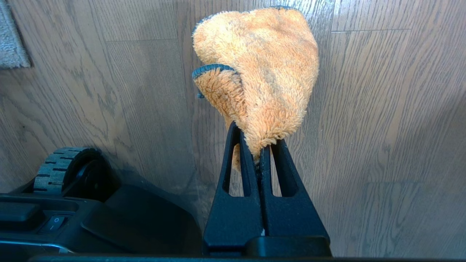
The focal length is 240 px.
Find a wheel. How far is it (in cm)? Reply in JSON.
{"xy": [67, 167], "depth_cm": 40.9}
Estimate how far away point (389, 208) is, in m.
0.546
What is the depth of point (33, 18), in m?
0.395
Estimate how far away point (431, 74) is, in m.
0.406
